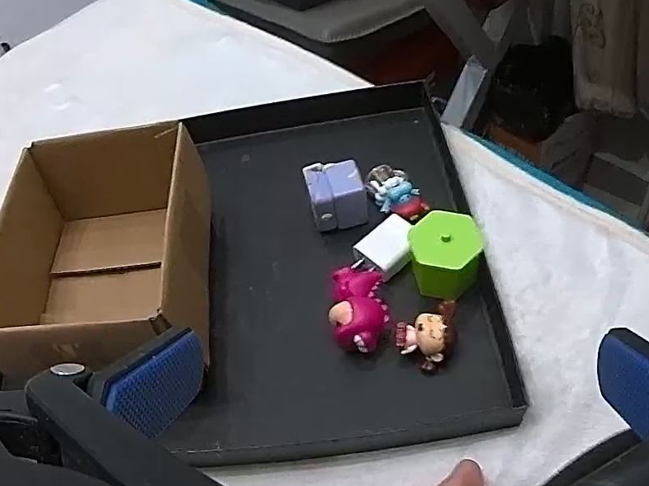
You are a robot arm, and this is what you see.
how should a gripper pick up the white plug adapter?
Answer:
grip its sides, avoiding the prongs
Camera-to-white block at [386, 244] range in cm? Round it.
Answer:
45 cm
Width across the purple cube at [333, 195], please. Report lengths in cm. Round it.
Answer:
4 cm
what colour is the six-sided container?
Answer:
it's bright lime green.
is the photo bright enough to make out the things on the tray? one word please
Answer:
yes
